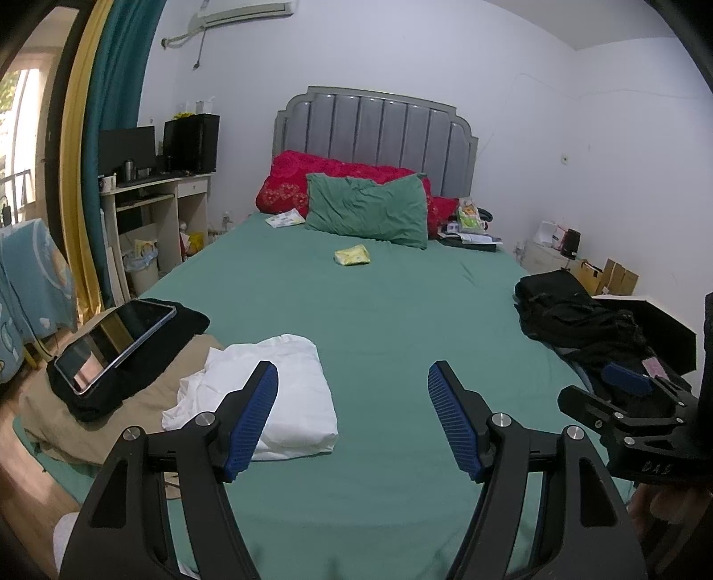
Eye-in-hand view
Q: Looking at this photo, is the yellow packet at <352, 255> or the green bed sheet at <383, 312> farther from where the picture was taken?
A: The yellow packet.
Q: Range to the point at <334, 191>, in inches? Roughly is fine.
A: 54 inches.
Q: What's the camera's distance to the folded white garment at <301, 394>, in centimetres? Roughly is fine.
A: 37 centimetres.
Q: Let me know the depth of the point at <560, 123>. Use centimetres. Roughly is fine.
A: 158 centimetres.
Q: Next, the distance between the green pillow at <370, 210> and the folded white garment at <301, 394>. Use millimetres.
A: 1073 millimetres.
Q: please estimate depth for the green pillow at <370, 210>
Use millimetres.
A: 1282 millimetres.
